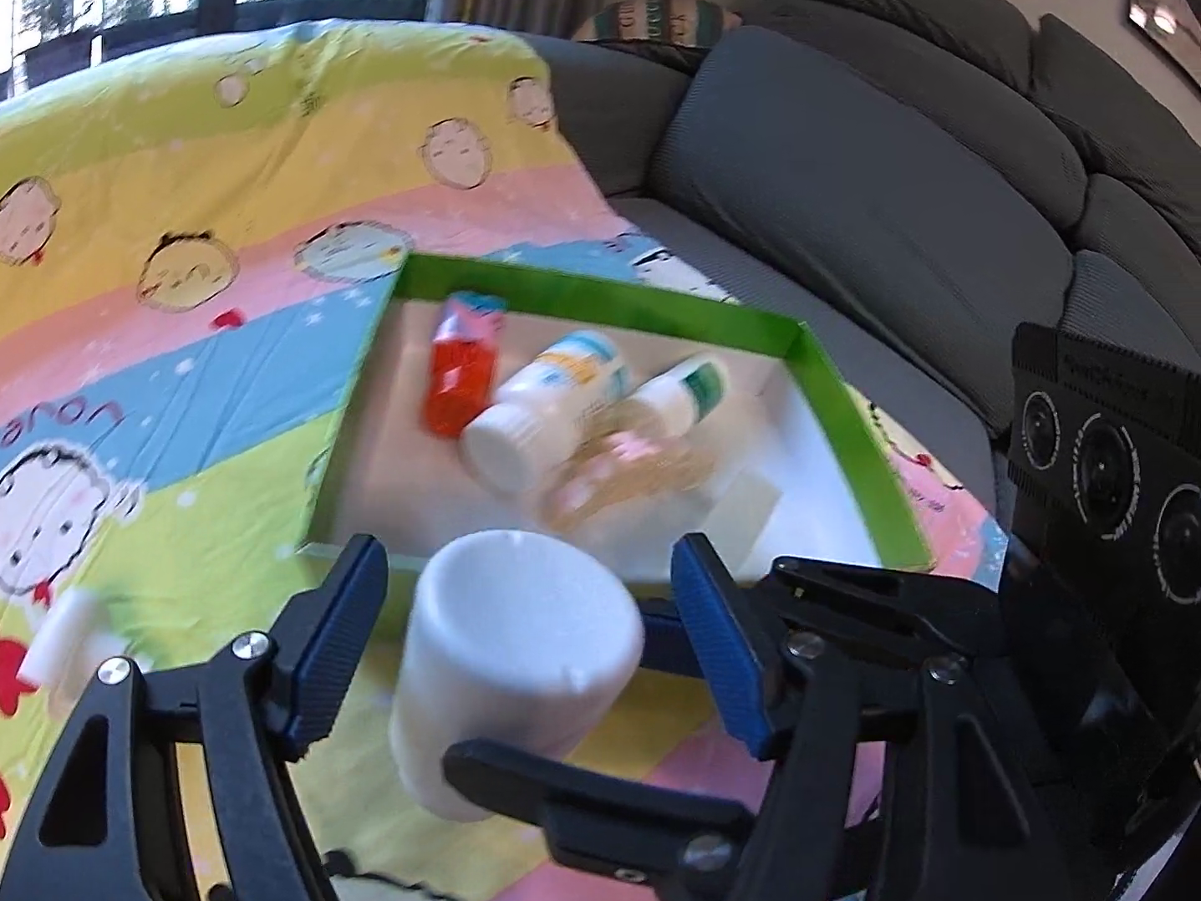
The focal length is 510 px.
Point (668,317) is 5 centimetres above the table.
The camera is 22 centimetres above the table.
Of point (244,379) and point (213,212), point (244,379) is lower.
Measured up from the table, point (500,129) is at 7 centimetres.
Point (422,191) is 2 centimetres above the table.
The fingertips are 10 centimetres off the table.
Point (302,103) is 11 centimetres above the table.
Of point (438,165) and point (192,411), point (192,411) is lower.
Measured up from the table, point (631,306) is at 5 centimetres.
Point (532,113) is 9 centimetres above the table.
